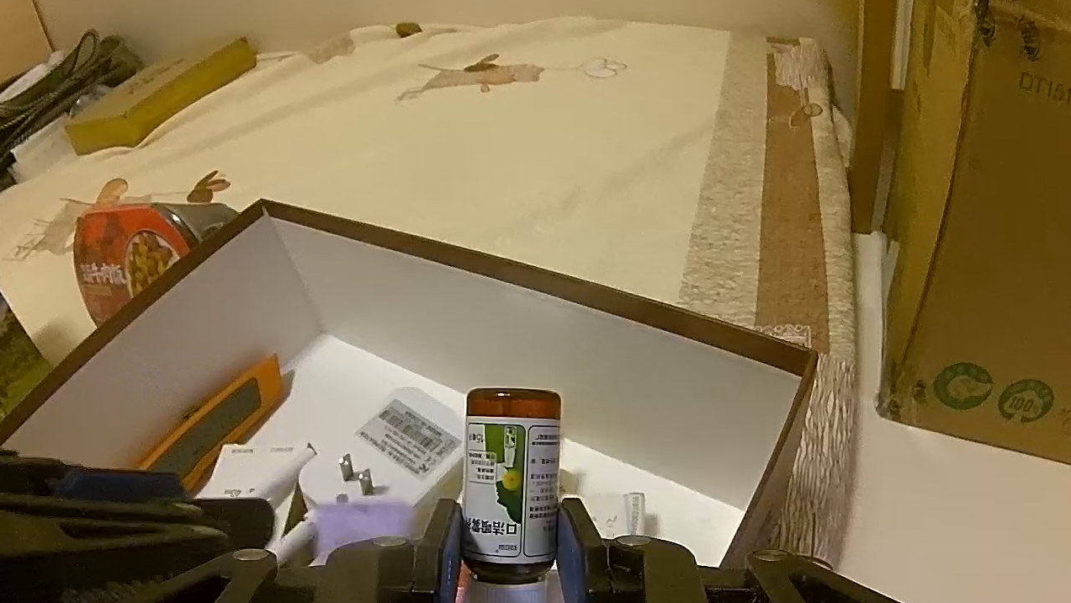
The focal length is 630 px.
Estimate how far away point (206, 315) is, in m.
0.368
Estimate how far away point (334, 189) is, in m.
0.631
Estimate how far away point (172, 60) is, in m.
1.132
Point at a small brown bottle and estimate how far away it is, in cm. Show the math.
Position in the image: (511, 450)
Endpoints: (508, 583), (513, 389)
Size in the image = √((513 − 508)² + (583 − 389)²) = 194 px
Actual size ≈ 4.2 cm
Depth = focal length × actual size / size in the image = 630 × 4.2 / 194 = 13.6 cm
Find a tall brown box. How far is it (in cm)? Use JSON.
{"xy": [1036, 219], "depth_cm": 22.9}
